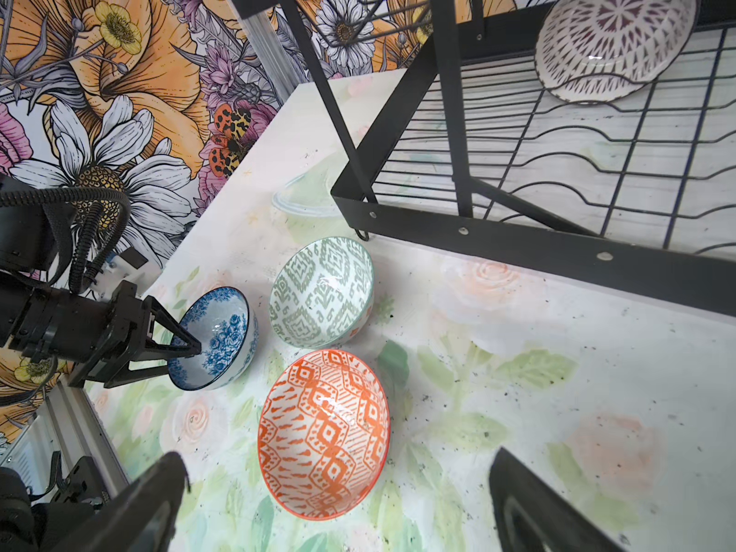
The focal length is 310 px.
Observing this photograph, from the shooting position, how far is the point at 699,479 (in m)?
0.200

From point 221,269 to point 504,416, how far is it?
1.392 ft

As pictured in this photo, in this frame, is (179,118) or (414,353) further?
(179,118)

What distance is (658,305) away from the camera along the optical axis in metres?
0.254

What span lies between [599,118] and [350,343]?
0.317 m

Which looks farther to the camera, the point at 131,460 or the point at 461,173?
the point at 131,460

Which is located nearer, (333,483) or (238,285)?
(333,483)

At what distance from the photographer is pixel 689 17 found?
29.5 cm

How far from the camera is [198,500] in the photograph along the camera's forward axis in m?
0.294

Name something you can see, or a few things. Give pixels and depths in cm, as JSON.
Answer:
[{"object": "dish rack", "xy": [524, 244], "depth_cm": 25.3}, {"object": "blue floral bowl", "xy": [222, 335], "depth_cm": 37.9}, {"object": "dark-and-white bowl", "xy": [609, 47], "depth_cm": 35.5}]

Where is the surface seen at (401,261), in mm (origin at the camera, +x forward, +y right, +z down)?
(355, 36, -14)

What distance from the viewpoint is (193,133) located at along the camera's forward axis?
1.953ft

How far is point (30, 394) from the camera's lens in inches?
18.16

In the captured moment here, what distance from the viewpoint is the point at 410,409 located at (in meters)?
0.273

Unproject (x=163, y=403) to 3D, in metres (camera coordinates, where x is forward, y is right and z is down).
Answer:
(0.377, -0.272, 0.158)

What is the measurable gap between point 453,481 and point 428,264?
0.189 meters

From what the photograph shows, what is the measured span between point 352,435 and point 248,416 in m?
0.133

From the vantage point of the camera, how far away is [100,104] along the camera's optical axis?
0.469m
